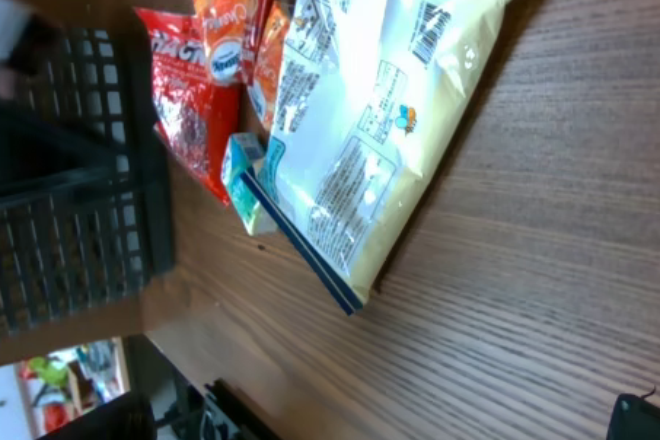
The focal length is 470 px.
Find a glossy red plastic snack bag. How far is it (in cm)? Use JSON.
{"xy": [197, 104], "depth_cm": 40.7}
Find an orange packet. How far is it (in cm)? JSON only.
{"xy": [264, 88], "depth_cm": 32.3}
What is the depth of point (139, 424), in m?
0.090
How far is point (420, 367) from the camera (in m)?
0.305
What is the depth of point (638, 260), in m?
0.188
